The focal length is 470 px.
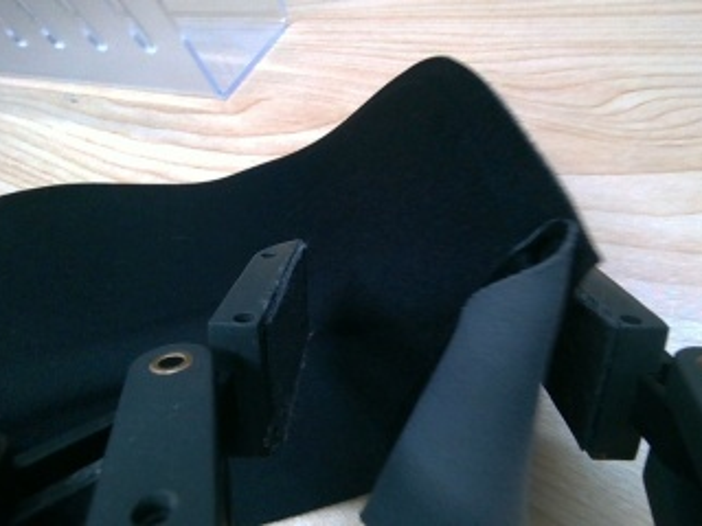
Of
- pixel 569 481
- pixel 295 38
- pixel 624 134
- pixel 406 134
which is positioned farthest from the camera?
pixel 295 38

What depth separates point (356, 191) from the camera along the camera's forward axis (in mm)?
171

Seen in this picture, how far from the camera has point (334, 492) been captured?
0.318 ft

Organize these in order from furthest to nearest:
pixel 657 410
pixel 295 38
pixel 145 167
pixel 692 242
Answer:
pixel 295 38 > pixel 145 167 > pixel 692 242 > pixel 657 410

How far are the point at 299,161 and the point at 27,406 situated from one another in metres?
0.123

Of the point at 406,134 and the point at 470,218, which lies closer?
the point at 470,218

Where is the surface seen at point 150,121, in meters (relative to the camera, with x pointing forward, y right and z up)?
(0.246, -0.103, 0.073)

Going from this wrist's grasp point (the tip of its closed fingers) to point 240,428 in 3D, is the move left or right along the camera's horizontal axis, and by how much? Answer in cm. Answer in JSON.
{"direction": "left", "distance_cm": 3.0}

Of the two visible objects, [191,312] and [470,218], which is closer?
[470,218]

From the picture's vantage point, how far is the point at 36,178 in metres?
0.250

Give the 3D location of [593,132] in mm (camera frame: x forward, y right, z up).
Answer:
(158, 83, 45)

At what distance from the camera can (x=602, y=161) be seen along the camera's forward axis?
15.1 centimetres

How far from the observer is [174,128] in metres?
0.236

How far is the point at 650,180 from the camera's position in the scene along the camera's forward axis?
142 millimetres

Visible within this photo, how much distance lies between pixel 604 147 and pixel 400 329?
3.72 inches

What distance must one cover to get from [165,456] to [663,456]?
0.064 meters

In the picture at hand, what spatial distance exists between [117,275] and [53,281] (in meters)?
0.027

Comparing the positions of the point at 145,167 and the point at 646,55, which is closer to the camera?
the point at 646,55

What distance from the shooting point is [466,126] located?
0.548ft

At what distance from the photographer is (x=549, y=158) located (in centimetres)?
15.8

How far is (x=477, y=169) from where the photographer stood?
155 mm

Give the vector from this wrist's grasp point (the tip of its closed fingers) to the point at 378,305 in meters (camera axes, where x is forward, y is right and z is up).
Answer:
(0.026, -0.005, -0.009)

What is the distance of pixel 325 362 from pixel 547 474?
6.0 cm

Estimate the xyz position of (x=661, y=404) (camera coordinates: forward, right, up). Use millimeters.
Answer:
(64, 43, -20)

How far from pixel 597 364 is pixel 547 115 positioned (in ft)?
0.407

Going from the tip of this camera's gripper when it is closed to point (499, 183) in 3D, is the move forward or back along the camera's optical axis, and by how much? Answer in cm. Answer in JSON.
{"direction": "forward", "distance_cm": 3.6}

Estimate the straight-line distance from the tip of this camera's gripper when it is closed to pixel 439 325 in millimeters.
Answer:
18
